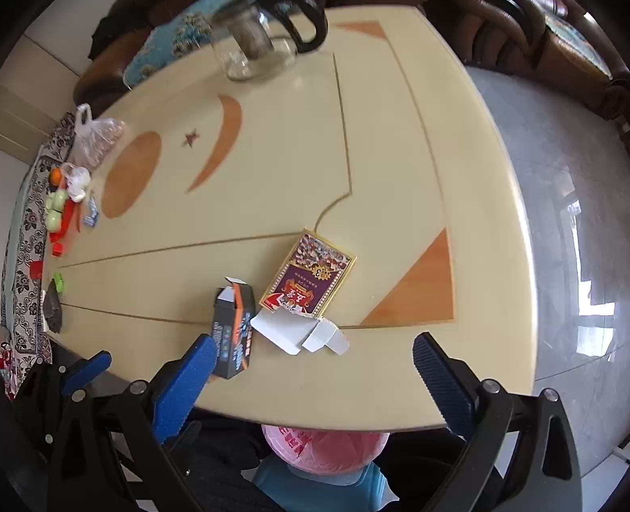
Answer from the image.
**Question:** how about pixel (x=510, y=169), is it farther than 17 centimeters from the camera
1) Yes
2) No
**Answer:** 1

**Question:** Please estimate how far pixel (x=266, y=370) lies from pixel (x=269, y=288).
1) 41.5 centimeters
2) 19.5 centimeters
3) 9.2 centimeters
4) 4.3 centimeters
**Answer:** 3

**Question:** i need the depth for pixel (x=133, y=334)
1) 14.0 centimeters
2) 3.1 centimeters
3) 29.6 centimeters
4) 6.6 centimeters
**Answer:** 3

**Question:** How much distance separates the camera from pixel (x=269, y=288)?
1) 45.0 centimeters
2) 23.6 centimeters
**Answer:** 2

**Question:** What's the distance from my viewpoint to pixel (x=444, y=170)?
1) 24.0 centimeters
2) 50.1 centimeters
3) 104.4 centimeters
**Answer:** 1

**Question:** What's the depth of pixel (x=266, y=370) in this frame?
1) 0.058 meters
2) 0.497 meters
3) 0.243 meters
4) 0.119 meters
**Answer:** 3

